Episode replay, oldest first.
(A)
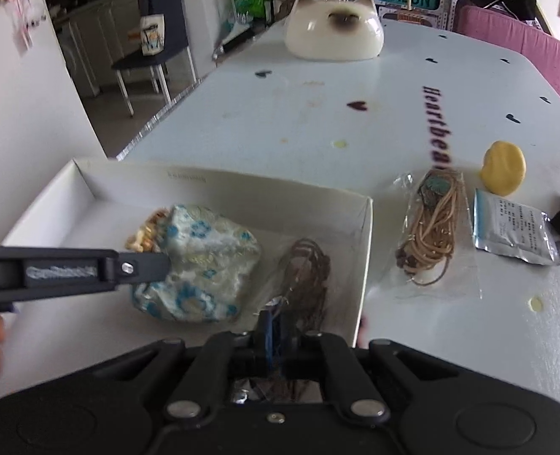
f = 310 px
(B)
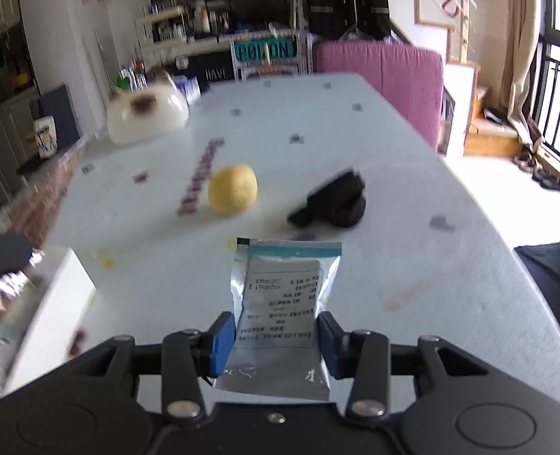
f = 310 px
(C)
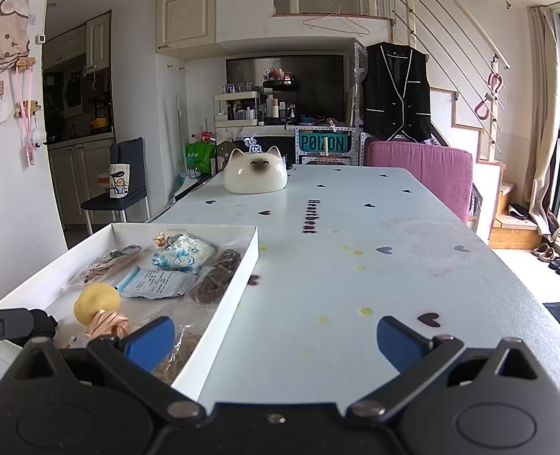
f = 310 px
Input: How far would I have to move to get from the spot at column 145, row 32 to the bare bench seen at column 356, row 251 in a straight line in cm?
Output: 233.9
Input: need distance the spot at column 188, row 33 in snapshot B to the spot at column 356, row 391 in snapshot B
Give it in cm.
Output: 212.1
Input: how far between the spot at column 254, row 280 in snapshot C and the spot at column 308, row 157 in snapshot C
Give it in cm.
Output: 179.4
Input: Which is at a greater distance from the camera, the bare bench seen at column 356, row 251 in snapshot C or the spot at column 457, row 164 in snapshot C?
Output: spot at column 457, row 164 in snapshot C
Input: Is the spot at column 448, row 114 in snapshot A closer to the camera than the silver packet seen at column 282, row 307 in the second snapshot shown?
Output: no
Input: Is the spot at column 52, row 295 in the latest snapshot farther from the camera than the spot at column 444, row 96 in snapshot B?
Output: no
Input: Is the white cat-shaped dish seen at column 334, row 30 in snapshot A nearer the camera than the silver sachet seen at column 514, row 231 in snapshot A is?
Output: no
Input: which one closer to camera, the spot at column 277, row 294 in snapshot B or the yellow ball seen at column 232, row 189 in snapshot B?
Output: spot at column 277, row 294 in snapshot B
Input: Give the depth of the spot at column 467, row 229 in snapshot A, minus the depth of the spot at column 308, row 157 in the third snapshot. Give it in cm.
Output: -188.5
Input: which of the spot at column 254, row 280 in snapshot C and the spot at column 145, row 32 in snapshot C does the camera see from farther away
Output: spot at column 145, row 32 in snapshot C
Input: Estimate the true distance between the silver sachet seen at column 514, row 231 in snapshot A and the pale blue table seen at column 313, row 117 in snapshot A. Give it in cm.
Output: 25.1
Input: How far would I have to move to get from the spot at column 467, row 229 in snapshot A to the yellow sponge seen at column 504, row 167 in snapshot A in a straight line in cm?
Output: 7.7
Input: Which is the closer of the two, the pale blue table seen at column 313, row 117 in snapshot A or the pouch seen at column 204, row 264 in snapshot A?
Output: pouch
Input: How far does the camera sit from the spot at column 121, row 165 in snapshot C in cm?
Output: 190.2
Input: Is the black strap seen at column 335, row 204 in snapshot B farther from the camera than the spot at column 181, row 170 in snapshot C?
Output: no
